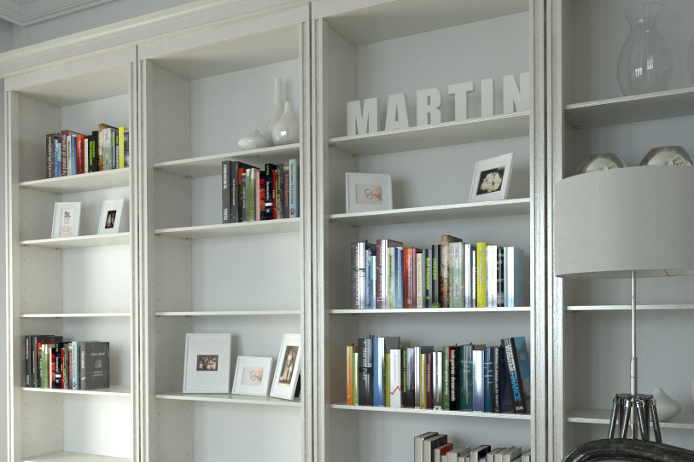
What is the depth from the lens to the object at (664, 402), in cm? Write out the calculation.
Edges: (658, 386), (667, 420)
Physical size parallel to the image plane ≈ 12.3 cm
Size in the image = √((667 - 658)² + (420 - 386)²) = 35 px
Focal length ≈ 760 px
Depth = focal length · physical size / size in the image = 760 · 12.3 / 35 = 267.1 cm
